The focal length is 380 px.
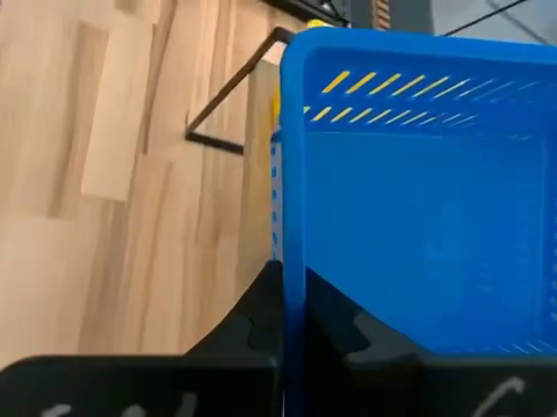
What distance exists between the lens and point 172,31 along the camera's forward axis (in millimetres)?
417

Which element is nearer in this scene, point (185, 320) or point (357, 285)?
point (357, 285)

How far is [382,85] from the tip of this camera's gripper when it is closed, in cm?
6.7

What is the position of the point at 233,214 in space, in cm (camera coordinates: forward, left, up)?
(40.5, 4.9, -0.7)

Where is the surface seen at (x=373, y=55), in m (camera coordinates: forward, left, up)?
(0.099, -0.024, 0.040)

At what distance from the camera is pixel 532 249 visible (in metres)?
0.202

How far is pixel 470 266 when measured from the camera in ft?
0.633

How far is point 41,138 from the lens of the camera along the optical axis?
0.318 metres

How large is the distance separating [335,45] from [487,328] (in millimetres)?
170

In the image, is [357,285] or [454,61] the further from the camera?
[357,285]

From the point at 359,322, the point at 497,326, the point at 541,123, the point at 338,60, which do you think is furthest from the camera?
the point at 497,326

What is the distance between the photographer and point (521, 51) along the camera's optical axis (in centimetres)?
10.5

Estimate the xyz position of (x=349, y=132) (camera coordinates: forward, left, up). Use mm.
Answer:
(178, -33, 35)

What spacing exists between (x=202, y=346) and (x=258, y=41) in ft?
1.595

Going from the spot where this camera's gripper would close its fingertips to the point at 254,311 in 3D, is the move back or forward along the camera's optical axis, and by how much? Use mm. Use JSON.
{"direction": "back", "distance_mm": 36}

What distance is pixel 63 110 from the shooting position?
33.4cm

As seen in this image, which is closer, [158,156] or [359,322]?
[359,322]

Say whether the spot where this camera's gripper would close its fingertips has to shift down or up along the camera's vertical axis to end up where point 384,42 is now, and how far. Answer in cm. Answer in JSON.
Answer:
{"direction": "up", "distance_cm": 6.1}

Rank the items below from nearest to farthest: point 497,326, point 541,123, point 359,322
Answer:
point 359,322, point 541,123, point 497,326

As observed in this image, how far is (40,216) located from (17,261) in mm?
40

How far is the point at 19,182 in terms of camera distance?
0.301 meters

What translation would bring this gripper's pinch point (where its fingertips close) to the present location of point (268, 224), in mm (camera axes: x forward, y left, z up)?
(137, 11, 9)

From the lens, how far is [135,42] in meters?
0.389

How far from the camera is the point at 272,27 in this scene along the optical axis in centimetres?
50.3

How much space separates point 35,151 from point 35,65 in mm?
83

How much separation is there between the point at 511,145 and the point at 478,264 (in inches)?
2.48

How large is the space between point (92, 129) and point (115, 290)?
152mm
